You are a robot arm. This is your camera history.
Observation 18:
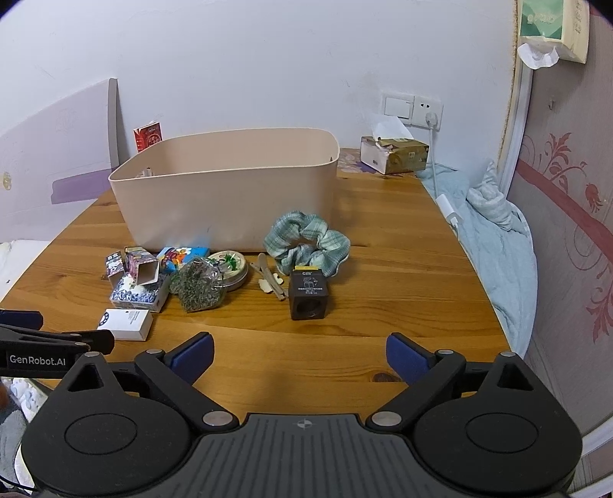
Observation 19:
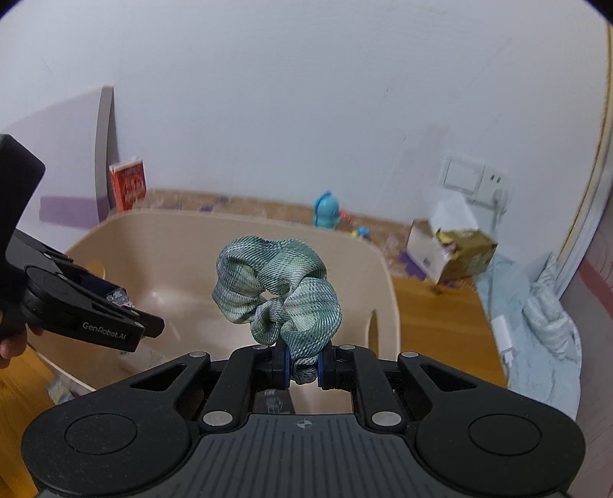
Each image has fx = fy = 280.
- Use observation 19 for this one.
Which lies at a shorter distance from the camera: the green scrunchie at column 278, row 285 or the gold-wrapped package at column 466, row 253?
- The green scrunchie
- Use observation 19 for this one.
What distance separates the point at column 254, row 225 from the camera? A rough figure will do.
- 28cm
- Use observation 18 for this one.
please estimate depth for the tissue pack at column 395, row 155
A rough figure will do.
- 54cm
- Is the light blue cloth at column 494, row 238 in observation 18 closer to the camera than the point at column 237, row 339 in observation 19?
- No
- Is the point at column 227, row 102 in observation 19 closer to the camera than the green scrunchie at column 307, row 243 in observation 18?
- No
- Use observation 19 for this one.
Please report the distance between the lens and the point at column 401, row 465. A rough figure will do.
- 4cm
